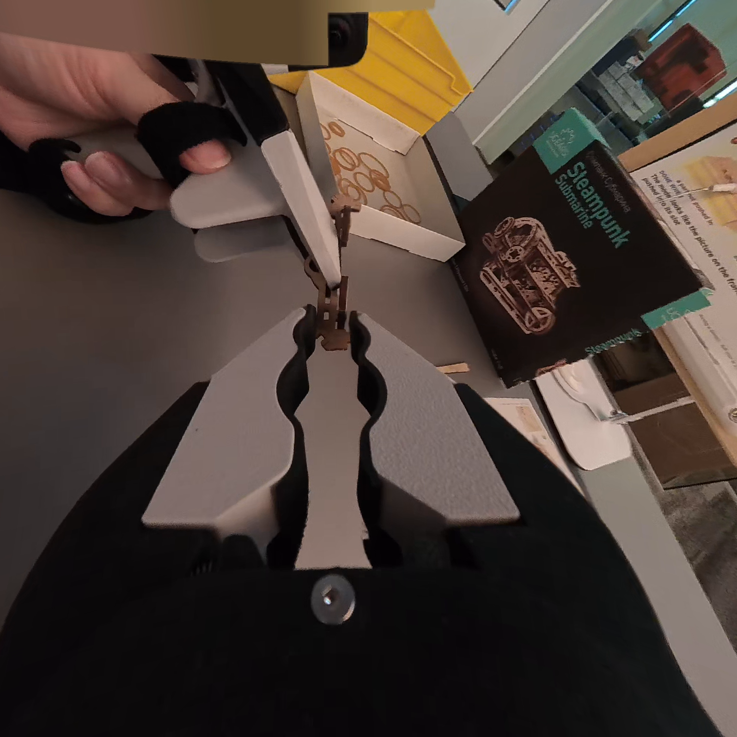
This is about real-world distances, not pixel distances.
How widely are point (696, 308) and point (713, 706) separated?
14.33 inches

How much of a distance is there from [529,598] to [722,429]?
374mm

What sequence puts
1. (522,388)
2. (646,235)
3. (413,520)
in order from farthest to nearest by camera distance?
(522,388)
(646,235)
(413,520)

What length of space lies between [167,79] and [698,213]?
1.417 ft

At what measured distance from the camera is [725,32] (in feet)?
10.310

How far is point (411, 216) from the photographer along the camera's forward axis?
0.429 metres

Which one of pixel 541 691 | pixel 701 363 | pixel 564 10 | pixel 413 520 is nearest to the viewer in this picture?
pixel 541 691

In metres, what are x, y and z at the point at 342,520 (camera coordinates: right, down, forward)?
(-0.017, 0.088, 0.226)

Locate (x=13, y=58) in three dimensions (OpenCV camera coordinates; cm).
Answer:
(-13.5, -11.8, 12.2)

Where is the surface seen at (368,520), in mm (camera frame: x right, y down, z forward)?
(-2, 88, 227)

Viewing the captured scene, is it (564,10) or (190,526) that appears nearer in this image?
(190,526)

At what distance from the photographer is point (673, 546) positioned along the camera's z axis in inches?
18.74

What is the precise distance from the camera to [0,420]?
5.72 inches

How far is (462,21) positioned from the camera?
8.246ft

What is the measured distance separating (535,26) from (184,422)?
3800mm

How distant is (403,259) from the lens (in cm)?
38.4

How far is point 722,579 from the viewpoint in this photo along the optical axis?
2.359 m

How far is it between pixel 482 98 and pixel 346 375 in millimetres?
3622

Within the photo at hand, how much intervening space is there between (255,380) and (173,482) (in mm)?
32

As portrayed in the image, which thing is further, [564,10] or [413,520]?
[564,10]

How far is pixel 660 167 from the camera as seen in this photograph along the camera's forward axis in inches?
14.49

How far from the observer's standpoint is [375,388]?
9.9 centimetres

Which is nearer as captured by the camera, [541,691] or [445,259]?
[541,691]
